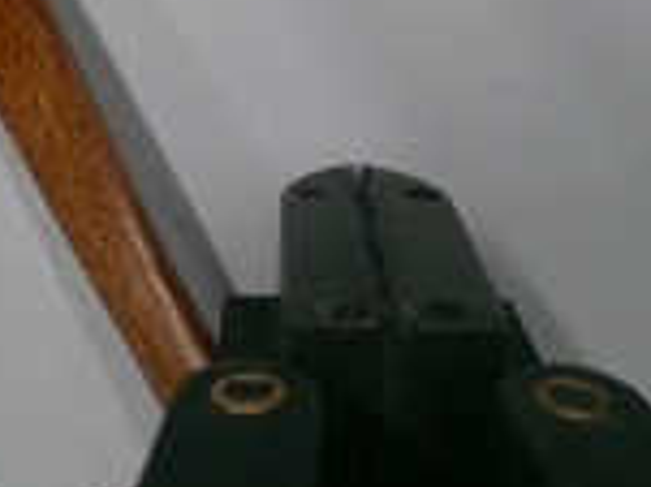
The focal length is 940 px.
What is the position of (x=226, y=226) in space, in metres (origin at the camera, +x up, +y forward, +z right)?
(0.002, 0.112, -0.012)

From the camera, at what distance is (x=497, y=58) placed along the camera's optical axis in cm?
11.8

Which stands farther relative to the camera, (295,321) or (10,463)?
(10,463)

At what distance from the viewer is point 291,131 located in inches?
4.55

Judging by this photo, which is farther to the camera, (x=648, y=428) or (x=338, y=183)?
(x=338, y=183)

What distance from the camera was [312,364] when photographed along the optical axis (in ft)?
0.246

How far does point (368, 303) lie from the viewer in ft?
0.252

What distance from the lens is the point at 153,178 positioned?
0.114m

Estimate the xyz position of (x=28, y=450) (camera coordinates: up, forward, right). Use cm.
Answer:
(-2.4, 10.7, -3.4)

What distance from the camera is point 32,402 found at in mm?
108

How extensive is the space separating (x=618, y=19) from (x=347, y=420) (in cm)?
7.0

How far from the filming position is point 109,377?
0.355ft

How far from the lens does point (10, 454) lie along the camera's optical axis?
0.350ft

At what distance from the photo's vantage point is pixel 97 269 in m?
0.107

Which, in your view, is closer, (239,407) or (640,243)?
(239,407)

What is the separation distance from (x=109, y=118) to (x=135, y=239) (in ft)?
0.077

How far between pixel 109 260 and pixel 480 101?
0.161ft

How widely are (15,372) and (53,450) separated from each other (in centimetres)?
1.0

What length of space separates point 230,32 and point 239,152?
0.054 feet

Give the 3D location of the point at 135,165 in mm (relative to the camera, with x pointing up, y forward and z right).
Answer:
(10, 114, -24)

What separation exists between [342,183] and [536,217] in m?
0.023
